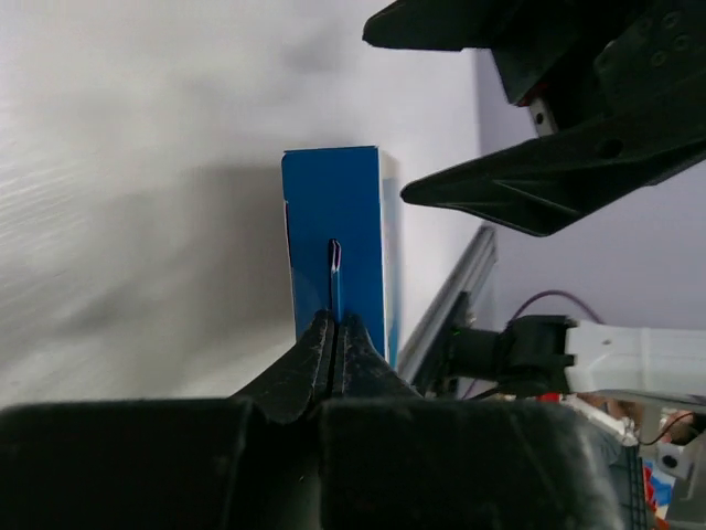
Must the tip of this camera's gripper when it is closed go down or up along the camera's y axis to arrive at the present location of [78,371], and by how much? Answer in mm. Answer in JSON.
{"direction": "down", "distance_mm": 20}

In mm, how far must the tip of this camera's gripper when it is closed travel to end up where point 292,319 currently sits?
124

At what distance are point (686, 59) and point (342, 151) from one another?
123 mm

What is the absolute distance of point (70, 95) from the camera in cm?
14.7

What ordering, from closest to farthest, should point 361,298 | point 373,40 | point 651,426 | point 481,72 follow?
1. point 361,298
2. point 373,40
3. point 481,72
4. point 651,426

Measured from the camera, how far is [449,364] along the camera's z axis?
53.1 cm

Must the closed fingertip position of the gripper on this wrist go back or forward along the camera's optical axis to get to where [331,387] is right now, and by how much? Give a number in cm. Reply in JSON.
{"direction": "back", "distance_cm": 6.5}

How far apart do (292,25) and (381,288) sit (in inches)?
7.42

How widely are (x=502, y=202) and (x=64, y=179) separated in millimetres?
177

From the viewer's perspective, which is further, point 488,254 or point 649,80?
point 488,254

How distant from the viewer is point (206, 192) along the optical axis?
20.3cm

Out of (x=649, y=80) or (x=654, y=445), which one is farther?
(x=654, y=445)

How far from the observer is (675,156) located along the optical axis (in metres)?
0.152

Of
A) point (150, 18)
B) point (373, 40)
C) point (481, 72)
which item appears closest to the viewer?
point (150, 18)

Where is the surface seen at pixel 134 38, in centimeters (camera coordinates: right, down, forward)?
(-8.7, -9.1, 16.6)

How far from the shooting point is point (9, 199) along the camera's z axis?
134 mm

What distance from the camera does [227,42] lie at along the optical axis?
0.684 ft

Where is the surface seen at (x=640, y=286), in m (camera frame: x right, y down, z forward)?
(0.464, 0.025, 0.698)

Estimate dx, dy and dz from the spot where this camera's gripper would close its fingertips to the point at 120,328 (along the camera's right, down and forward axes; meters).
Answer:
(-0.087, 0.006, 0.020)

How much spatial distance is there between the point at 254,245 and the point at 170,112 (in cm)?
7.8

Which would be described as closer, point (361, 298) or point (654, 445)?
point (361, 298)

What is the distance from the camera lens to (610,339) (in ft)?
1.446

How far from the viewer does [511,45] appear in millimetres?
221

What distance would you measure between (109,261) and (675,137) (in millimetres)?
204

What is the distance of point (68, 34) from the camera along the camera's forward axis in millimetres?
146

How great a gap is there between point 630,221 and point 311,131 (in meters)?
0.596

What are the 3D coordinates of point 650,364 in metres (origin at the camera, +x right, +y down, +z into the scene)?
(0.284, 0.090, 0.411)
